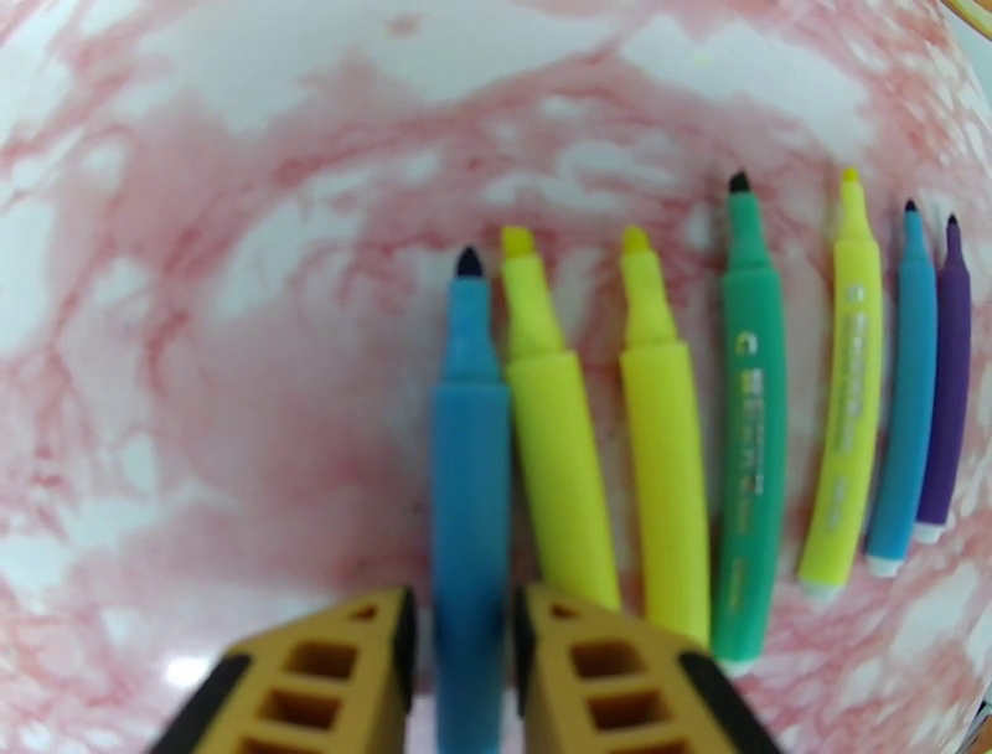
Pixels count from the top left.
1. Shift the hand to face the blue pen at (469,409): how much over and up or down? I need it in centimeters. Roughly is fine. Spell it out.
Left by zero centimetres, then up by three centimetres.
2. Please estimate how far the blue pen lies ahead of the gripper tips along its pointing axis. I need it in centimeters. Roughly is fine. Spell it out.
Two centimetres.
